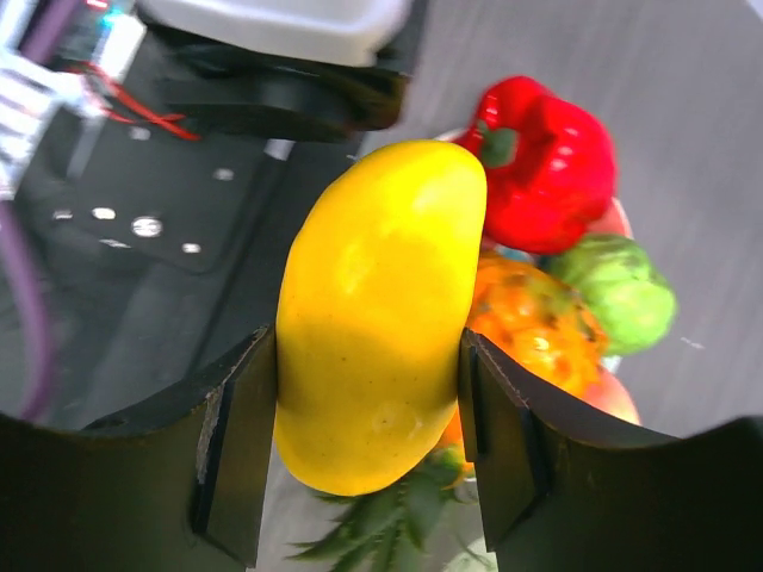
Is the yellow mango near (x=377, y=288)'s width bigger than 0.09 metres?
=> No.
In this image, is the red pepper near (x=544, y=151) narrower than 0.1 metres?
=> Yes.
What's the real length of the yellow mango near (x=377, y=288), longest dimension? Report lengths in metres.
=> 0.109
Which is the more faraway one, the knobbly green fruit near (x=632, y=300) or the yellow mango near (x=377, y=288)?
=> knobbly green fruit
